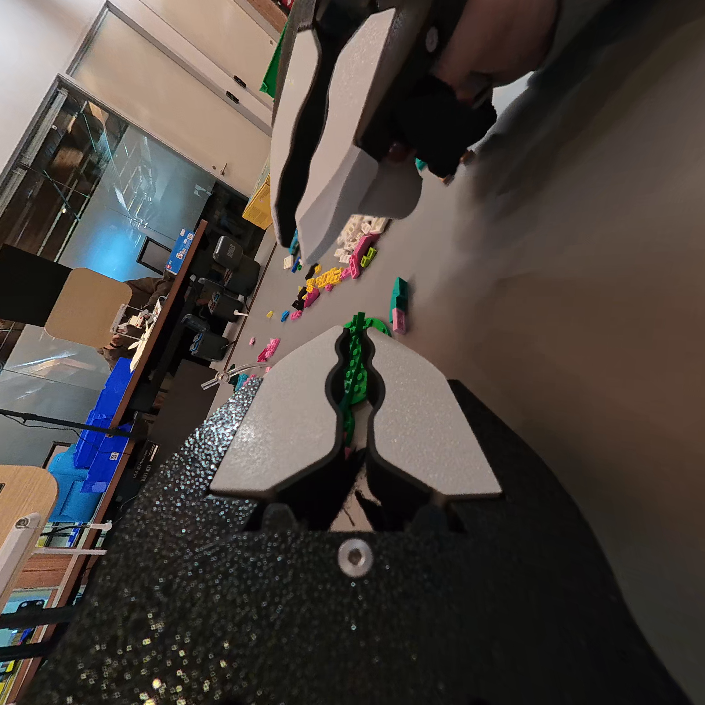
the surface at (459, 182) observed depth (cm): 19.2
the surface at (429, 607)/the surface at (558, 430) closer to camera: surface at (429, 607)
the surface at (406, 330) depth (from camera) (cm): 18.2
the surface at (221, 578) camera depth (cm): 4.7
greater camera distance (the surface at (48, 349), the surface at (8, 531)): surface at (48, 349)
